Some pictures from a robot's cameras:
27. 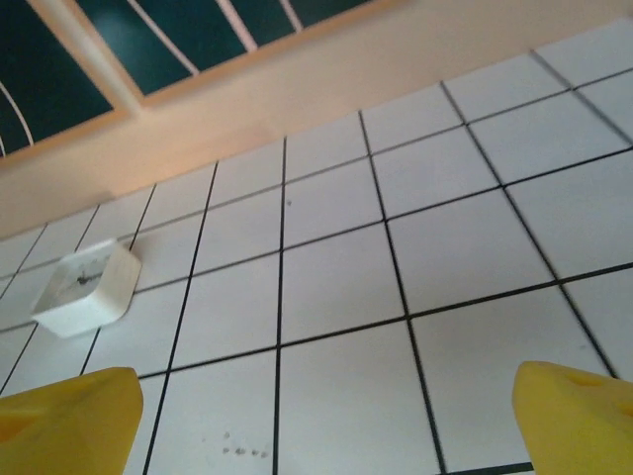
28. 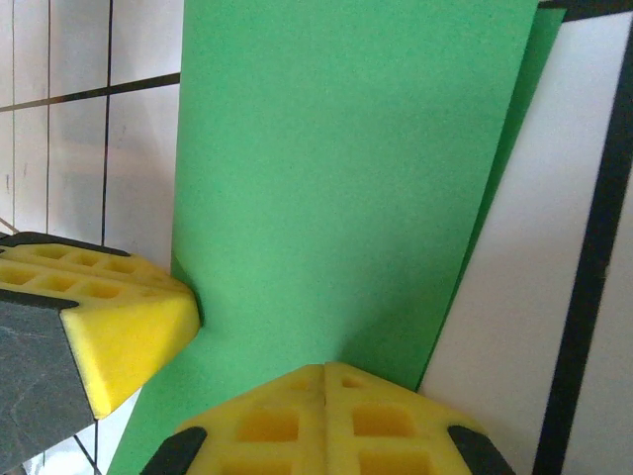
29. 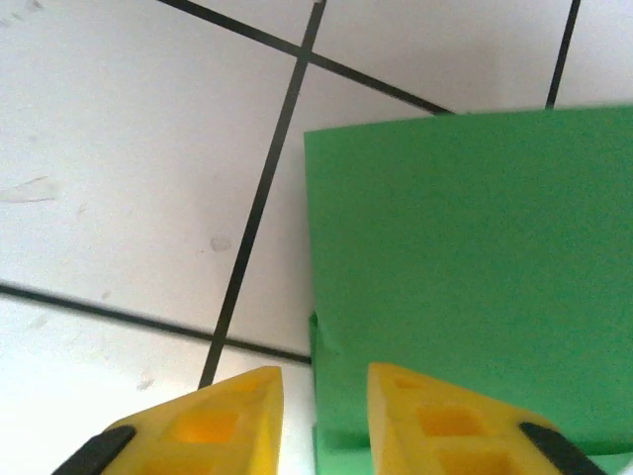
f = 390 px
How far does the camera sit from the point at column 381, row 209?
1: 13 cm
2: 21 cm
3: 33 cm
1: 13 cm

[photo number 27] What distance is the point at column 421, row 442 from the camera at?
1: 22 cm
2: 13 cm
1: 22 cm

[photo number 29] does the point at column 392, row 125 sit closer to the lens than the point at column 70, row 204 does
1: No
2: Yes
1: No

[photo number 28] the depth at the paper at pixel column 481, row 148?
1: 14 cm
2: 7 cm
2: 7 cm

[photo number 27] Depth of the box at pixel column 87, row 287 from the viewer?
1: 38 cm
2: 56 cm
1: 38 cm

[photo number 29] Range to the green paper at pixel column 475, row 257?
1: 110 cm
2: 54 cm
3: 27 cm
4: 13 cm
4: 13 cm

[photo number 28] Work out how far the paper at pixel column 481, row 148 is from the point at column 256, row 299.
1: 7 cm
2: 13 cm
1: 7 cm

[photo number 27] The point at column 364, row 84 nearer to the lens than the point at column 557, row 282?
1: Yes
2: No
2: No

